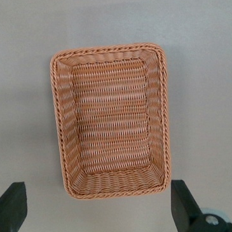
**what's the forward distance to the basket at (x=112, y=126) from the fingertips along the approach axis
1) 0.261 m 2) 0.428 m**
2

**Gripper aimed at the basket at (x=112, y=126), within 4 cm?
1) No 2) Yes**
1

